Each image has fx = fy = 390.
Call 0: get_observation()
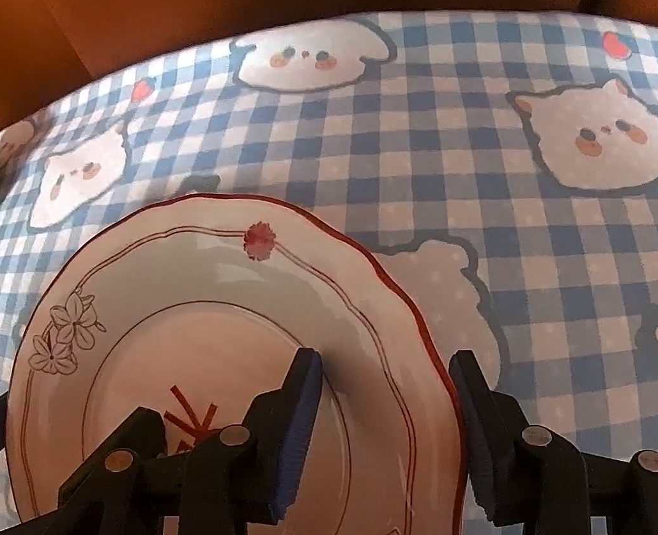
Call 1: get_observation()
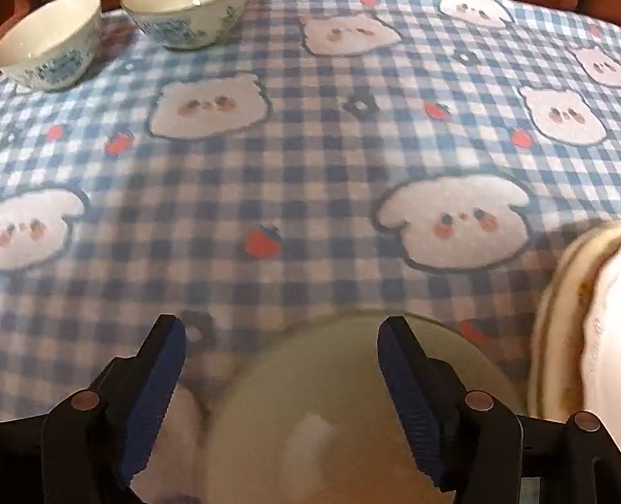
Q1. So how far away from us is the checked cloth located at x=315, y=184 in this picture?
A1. Approximately 266 millimetres

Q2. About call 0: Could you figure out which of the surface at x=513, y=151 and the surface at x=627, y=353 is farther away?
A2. The surface at x=513, y=151

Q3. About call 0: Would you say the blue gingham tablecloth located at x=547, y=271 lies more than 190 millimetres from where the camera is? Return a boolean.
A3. False

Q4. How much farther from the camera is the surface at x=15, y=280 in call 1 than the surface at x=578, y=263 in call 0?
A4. 89 millimetres

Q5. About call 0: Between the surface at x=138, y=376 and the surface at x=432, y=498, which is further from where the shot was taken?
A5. The surface at x=138, y=376

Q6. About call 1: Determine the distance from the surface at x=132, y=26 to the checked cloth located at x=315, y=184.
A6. Approximately 317 millimetres

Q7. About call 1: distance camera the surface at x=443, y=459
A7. Approximately 69 millimetres

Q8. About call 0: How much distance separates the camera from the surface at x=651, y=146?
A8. Approximately 153 millimetres

